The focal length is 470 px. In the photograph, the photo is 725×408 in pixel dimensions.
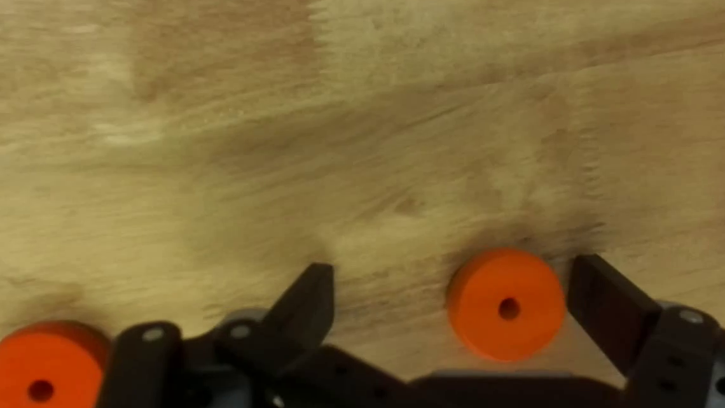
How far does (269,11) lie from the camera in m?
0.139

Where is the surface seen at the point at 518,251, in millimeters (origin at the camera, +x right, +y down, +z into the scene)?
(50, 15, 150)

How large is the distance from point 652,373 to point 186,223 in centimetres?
12.4

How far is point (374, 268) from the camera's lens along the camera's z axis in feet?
0.496

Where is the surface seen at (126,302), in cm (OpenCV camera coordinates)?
(-7.3, 3.0, 14.3)

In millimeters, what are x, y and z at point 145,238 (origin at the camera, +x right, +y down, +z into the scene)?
(-66, 10, 141)

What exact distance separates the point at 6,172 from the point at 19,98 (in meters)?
0.022

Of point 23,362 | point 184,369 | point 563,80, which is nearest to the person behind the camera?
point 184,369

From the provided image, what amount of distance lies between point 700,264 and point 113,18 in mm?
207

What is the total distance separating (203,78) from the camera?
0.138 m

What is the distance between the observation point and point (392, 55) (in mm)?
145

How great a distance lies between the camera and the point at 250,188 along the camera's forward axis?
0.471 feet

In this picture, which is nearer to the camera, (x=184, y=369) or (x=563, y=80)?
(x=184, y=369)

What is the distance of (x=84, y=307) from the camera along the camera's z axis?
14.1 centimetres

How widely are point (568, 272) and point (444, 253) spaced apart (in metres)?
0.045

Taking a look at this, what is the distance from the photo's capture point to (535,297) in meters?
0.148

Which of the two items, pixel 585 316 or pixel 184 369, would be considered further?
pixel 585 316

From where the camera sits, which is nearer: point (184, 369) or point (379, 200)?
point (184, 369)

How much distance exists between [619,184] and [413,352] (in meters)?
0.090

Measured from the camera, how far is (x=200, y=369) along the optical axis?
9.3 cm

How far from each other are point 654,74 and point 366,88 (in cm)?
9.6

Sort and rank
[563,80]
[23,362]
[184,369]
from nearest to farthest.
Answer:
[184,369] → [23,362] → [563,80]

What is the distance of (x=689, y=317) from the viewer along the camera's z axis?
0.114 metres
